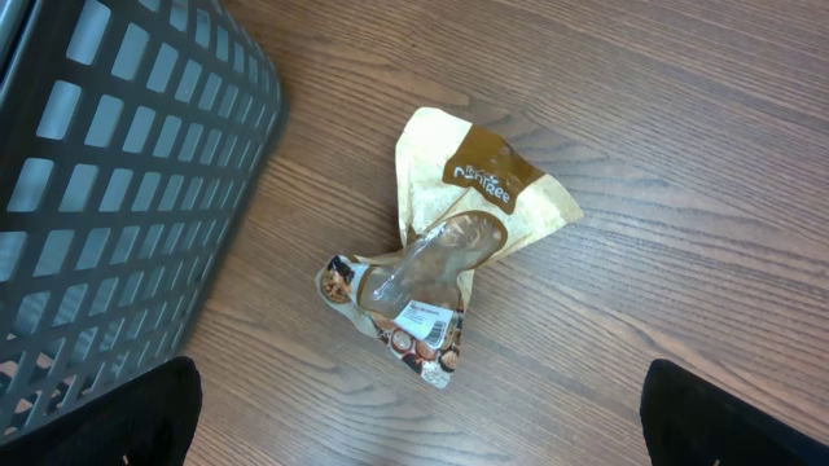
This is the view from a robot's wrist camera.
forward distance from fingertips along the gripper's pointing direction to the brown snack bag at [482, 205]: 9.2 inches
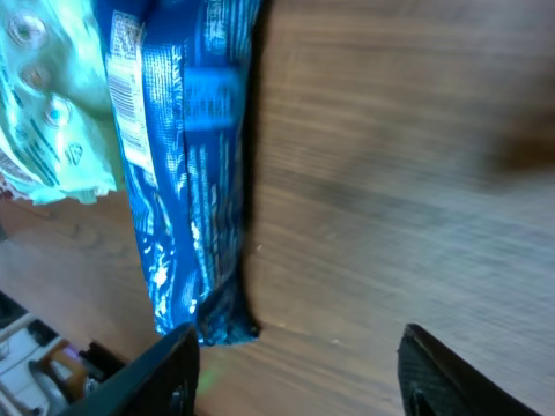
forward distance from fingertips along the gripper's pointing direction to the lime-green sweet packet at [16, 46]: 3.1 inches
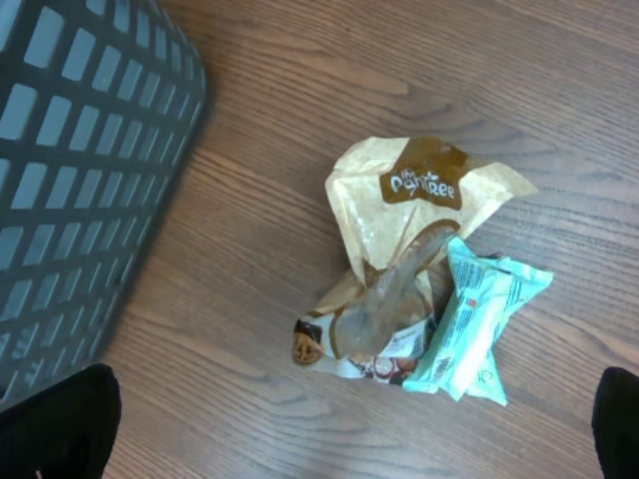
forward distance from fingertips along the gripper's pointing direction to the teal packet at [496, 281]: 8.4 inches
